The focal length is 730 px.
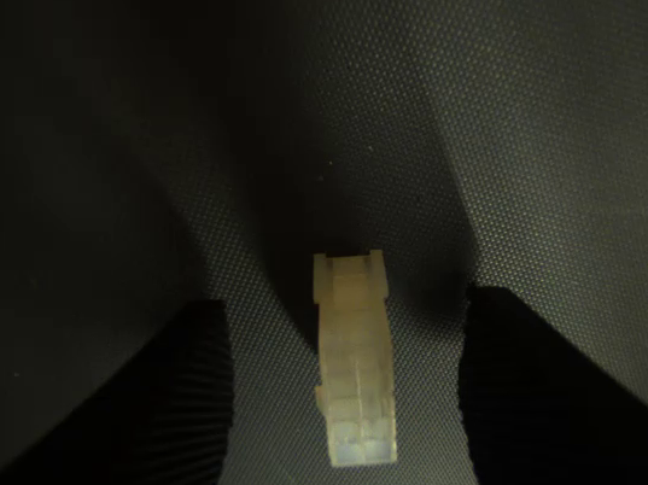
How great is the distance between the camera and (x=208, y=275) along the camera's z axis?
0.132 meters

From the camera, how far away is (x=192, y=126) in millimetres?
120

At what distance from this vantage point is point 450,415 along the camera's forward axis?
0.147 m

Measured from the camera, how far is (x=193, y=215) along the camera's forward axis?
0.417 ft

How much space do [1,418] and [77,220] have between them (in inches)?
1.81

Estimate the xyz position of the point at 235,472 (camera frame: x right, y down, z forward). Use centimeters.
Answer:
(-1.8, 4.7, 15.3)

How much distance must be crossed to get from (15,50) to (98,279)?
4.1cm

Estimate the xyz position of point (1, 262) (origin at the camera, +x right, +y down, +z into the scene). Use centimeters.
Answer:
(-5.6, 0.3, 13.0)

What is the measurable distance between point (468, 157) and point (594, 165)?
0.022 metres

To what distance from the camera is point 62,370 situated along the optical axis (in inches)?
5.51

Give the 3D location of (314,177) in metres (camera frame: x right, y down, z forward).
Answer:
(-0.002, -0.011, 0.124)

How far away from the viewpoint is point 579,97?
0.119 m

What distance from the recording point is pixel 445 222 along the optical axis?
0.422 ft

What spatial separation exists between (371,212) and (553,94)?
3.6cm

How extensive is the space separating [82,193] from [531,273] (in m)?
0.080

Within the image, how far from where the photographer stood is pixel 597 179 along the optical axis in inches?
4.94

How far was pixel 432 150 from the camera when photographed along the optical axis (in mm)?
123

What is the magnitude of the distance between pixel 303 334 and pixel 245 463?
3.3cm
